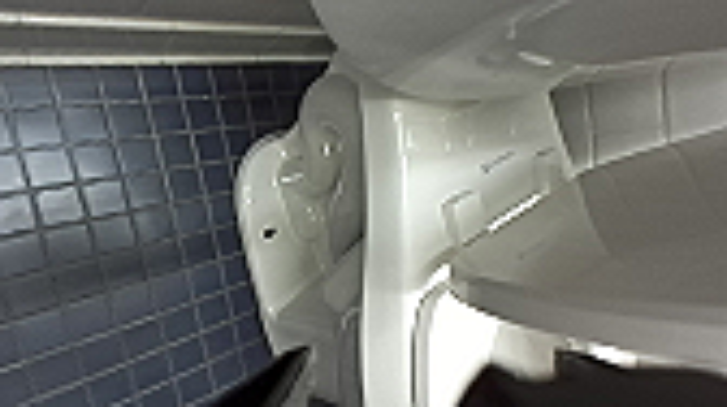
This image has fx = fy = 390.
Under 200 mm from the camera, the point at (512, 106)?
no
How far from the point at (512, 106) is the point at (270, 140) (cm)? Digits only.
42.0
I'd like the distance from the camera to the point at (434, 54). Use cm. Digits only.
24.0
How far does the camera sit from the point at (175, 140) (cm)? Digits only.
60.4
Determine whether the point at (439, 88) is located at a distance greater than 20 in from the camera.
no
